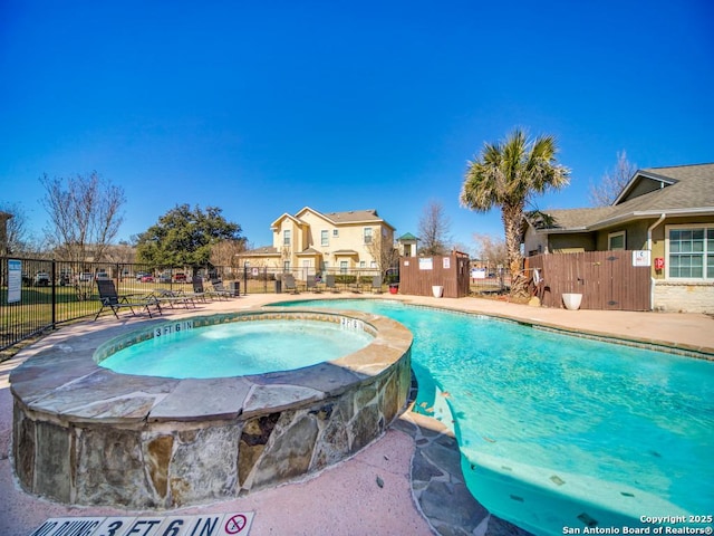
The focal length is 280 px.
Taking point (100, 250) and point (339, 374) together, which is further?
point (100, 250)

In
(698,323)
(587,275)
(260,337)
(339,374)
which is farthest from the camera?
(587,275)

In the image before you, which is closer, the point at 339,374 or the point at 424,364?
the point at 339,374

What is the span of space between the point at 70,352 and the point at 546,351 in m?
7.81

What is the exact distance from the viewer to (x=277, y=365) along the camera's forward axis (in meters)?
4.78

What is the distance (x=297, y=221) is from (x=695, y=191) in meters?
24.8

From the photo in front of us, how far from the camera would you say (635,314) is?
8953mm

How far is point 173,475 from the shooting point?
1.75m

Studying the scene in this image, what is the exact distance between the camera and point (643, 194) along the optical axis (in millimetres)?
12281

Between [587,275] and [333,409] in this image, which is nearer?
[333,409]

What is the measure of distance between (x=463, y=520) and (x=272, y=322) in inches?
238

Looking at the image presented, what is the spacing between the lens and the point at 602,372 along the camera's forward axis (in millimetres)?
4887

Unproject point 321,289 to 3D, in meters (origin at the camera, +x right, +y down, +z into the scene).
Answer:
(-2.18, 1.35, 17.41)

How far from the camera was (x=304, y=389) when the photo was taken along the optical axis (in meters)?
2.20

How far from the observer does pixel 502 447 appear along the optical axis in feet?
9.69

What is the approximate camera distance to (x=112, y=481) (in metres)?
1.75

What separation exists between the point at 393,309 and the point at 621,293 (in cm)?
790

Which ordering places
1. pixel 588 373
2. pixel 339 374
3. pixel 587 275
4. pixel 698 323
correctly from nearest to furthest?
pixel 339 374
pixel 588 373
pixel 698 323
pixel 587 275

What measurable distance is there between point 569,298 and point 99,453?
12.3 m

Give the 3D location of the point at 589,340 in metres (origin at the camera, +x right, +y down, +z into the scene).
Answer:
(5.31, 1.64, 6.42)

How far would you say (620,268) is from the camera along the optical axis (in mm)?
9648

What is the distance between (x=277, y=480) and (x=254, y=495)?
15cm

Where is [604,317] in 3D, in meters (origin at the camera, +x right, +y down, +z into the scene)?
(7.36, 1.48, 8.37)
